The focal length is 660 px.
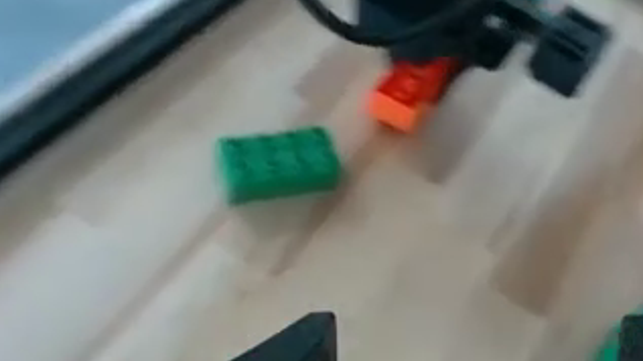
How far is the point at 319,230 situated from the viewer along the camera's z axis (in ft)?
1.229

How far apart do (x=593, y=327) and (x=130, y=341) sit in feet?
0.819

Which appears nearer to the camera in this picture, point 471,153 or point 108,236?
point 108,236

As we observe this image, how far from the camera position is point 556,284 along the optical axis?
1.229ft

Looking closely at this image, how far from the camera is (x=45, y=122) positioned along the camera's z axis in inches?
14.79

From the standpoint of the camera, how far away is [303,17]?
1.578 feet

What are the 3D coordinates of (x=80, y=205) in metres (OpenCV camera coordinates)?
(-0.121, 0.014, 0.360)

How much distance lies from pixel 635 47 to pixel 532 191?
8.44 inches

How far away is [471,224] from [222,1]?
223 mm

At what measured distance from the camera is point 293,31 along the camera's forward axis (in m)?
0.470

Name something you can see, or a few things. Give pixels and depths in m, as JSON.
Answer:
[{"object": "block", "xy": [410, 92], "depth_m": 0.388}]

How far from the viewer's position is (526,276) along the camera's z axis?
375 mm

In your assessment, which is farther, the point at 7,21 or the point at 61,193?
the point at 7,21

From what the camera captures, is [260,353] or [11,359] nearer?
[260,353]

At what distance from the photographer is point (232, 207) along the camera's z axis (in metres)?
0.374

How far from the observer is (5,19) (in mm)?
1717

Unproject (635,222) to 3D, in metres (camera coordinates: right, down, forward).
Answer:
(0.211, 0.027, 0.414)

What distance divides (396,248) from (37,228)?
184 mm
